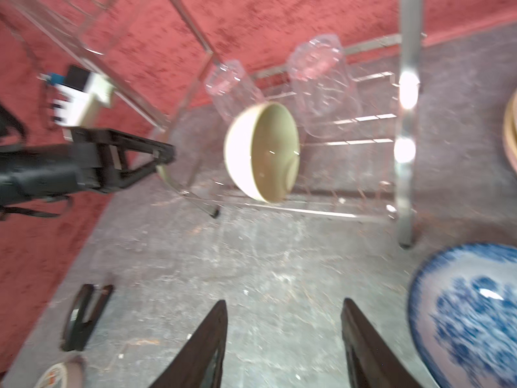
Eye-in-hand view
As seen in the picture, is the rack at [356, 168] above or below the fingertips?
above
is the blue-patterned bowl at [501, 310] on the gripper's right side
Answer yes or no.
yes
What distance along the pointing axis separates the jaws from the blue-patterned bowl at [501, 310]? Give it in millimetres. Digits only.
59
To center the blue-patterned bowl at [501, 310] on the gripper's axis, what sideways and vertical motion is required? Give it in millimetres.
191 to the right, then 84 down
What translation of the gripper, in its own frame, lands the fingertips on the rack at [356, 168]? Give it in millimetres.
116 to the right, then 33 down, then 239 forward
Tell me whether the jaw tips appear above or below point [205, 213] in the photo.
below
